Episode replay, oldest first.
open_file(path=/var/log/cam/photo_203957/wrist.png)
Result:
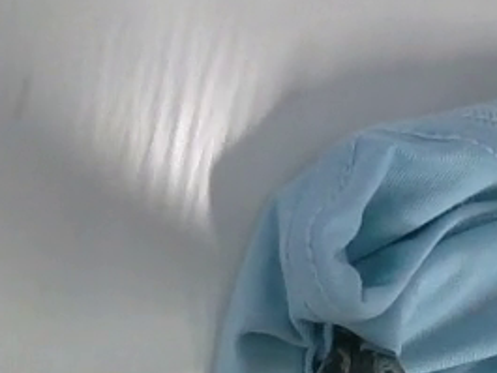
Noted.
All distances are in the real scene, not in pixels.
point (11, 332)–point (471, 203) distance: 0.088 m
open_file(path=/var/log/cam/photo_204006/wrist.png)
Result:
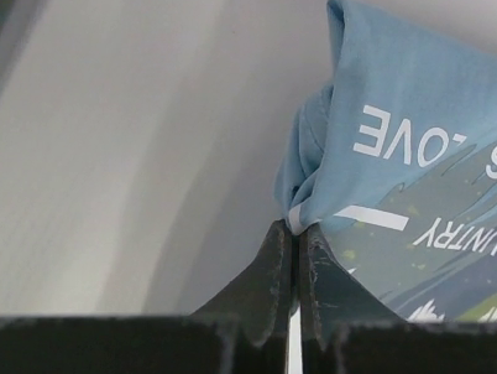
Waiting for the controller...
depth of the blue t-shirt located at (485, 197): 0.192 m
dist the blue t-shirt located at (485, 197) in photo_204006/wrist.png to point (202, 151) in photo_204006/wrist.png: 0.122 m
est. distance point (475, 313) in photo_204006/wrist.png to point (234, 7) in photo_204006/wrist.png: 0.167 m
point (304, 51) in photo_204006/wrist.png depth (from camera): 0.200 m
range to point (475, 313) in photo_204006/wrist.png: 0.199 m
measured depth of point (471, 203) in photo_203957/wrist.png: 0.142 m
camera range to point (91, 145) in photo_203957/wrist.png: 0.118 m
